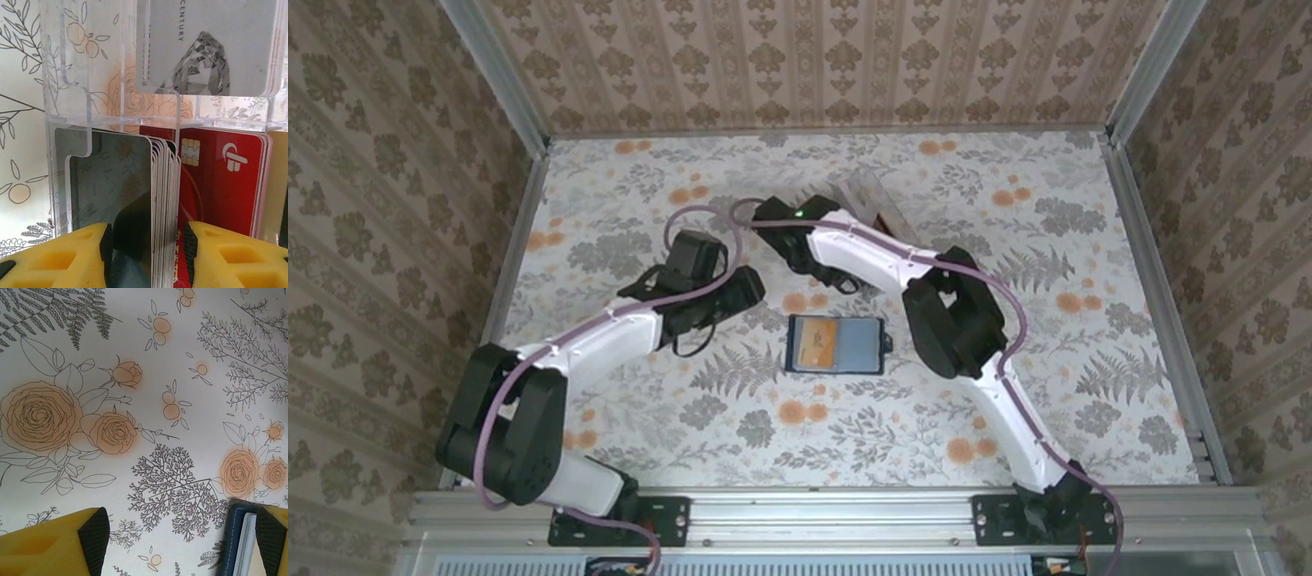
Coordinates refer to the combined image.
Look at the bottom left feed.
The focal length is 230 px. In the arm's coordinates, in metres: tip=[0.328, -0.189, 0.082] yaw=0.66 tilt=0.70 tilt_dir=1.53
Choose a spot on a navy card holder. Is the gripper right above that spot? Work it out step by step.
Navy card holder: at (233, 540)
Where the gripper would land: (133, 491)
Offset right in the picture ≈ 0.075 m
Offset up in the picture ≈ -0.044 m
Picture right, in the arm's axes = (cos(yaw), sin(yaw)) = (cos(0.66), sin(0.66)) = (0.790, 0.613)
Picture up, in the arm's axes = (-sin(yaw), cos(yaw)) = (-0.613, 0.790)
Move = offset right × picture right + offset up × picture up = 0.075 × (0.790, 0.613) + (-0.044) × (-0.613, 0.790) = (0.086, 0.011) m
Target = tip + move = (0.328, -0.189) + (0.086, 0.011) = (0.414, -0.178) m
Length of the move = √(0.086² + 0.011²) = 0.087 m
Lined up (within 0.02 m)? 0.087 ≥ 0.02, so no
